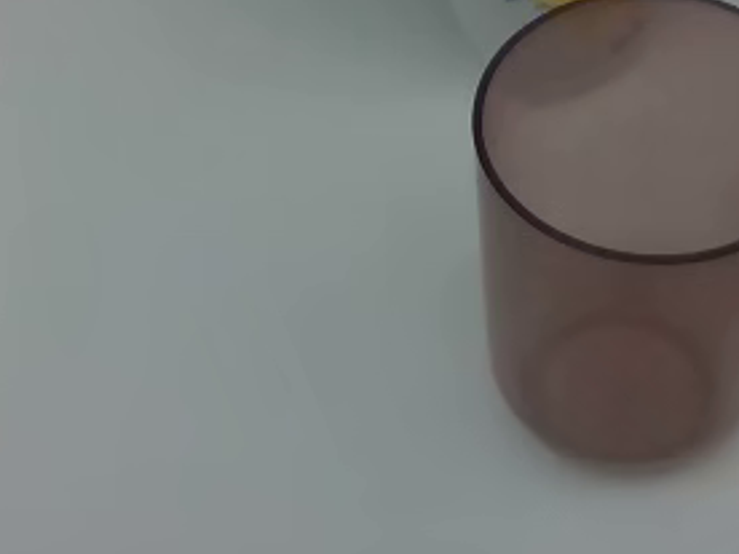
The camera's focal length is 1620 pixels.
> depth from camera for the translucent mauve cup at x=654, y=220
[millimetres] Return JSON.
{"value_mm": 368}
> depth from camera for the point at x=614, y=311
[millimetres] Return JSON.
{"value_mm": 321}
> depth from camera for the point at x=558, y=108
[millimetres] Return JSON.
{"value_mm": 353}
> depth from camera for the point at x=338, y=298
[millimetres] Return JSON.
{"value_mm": 422}
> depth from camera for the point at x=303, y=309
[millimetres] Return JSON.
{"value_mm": 421}
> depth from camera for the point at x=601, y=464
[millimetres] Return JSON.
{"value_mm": 391}
